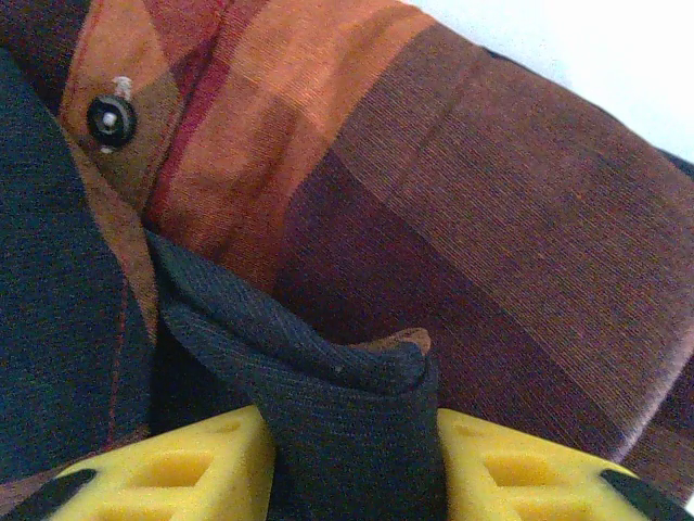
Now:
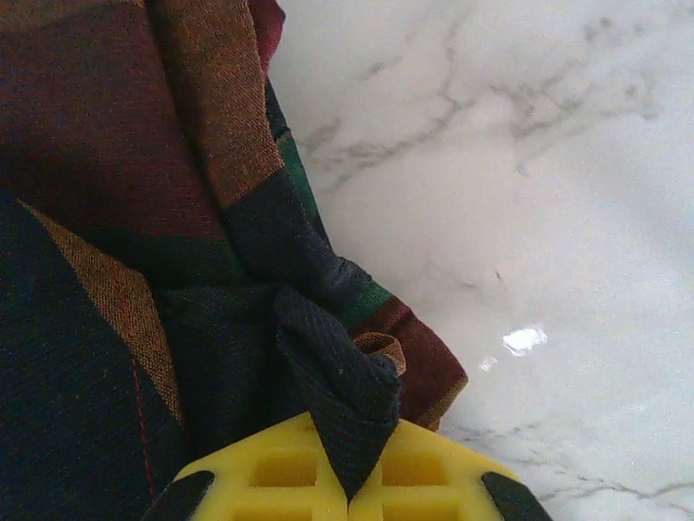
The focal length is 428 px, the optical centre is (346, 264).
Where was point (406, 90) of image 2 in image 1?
out of view
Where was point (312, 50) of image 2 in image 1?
out of view
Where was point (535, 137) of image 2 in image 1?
out of view
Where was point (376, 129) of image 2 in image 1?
out of view
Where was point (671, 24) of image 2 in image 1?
out of view
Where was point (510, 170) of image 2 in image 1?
out of view
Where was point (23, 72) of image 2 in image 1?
out of view
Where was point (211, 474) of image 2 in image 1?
on the gripper
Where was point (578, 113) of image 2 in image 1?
out of view
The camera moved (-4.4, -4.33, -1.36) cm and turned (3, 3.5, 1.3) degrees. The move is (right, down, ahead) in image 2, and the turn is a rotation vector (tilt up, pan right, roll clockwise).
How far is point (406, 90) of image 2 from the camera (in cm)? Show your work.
Same point in image 1: out of view, so can't triangulate
Depth ≈ 13.4 cm
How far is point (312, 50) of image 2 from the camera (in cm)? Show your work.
Same point in image 1: out of view, so can't triangulate
Depth ≈ 13.3 cm
